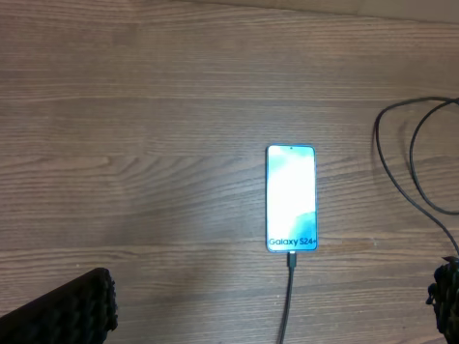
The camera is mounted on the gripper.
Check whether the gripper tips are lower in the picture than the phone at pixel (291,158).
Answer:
yes
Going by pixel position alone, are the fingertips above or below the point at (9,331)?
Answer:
above
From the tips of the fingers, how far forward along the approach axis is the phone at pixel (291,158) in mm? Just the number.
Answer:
370
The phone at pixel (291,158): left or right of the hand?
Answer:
right
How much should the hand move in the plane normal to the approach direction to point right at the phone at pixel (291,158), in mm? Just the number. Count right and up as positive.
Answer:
(39, -117)
